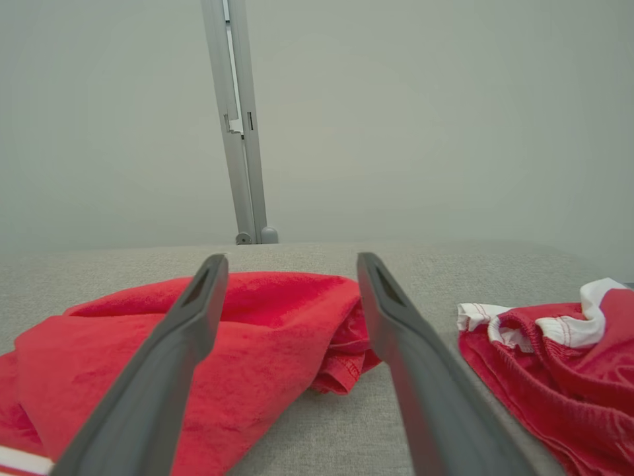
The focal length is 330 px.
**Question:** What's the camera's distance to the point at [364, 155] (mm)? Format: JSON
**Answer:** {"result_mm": 683}

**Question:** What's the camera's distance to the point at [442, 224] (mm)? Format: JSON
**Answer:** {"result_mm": 756}

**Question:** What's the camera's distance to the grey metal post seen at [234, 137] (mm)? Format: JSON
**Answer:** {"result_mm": 656}

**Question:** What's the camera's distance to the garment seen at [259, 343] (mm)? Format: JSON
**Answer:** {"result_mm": 191}

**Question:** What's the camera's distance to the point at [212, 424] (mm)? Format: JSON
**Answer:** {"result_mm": 176}

